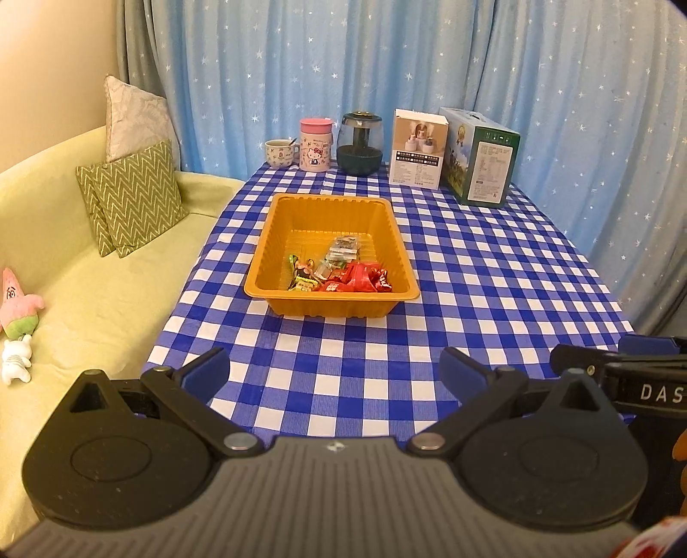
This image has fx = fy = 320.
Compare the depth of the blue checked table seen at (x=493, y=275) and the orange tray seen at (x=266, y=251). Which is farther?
the blue checked table
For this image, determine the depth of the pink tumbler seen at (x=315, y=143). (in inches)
31.6 in
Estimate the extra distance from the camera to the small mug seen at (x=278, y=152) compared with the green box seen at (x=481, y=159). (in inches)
6.7 in
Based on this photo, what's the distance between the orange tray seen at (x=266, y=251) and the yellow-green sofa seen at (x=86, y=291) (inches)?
35.0 in
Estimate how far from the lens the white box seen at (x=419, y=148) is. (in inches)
29.1 in
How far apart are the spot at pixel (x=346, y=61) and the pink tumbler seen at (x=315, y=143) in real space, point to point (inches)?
15.1 in
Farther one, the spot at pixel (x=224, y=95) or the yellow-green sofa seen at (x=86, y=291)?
the spot at pixel (x=224, y=95)
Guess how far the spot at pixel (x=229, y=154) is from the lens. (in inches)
51.6 in
